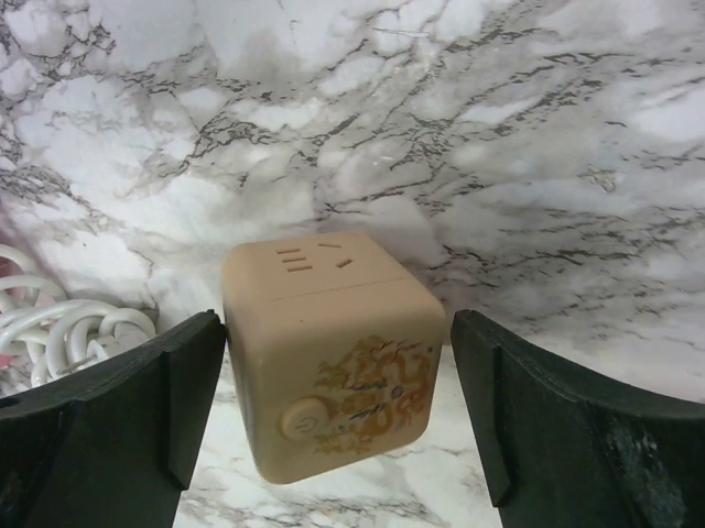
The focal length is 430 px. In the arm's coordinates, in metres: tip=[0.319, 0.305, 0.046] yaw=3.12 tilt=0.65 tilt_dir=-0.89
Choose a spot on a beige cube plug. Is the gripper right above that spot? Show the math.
Beige cube plug: at (336, 332)
Where the gripper would land: (337, 323)
Error right in the picture ≈ 0.018 m
Error up in the picture ≈ 0.018 m, after correcting for the viewing angle (in raw pixels, the point is below the landing spot)
Picture right, in the arm's axes = (cos(yaw), sin(yaw)) = (cos(3.12), sin(3.12)) = (-1.000, 0.022)
Picture up, in the arm's axes = (-sin(yaw), cos(yaw)) = (-0.022, -1.000)
Move = error right × picture right + error up × picture up = 0.018 × (-1.000, 0.022) + 0.018 × (-0.022, -1.000) = (-0.018, -0.018) m
New position = tip + move = (0.319, 0.305) + (-0.018, -0.018) = (0.301, 0.287) m
Distance to move = √((-0.018)² + (-0.018)²) = 0.025 m
Lined up (within 0.02 m)? 0.025 ≥ 0.02, so no
